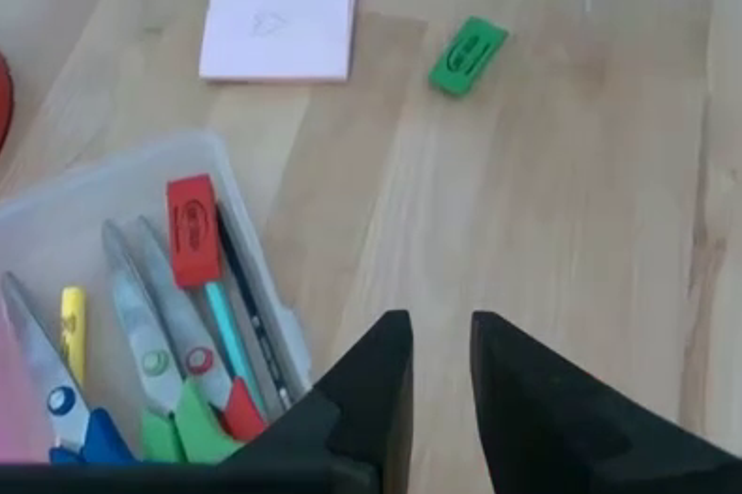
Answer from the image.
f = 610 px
If the arm slides the blue scissors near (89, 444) to the right in the image, does that move it toward or away from the green eraser near (478, 42)? Answer: toward
Starting your eye at the green eraser near (478, 42) in the image and moving it to the blue scissors, does your gaze move left or right? Answer: left
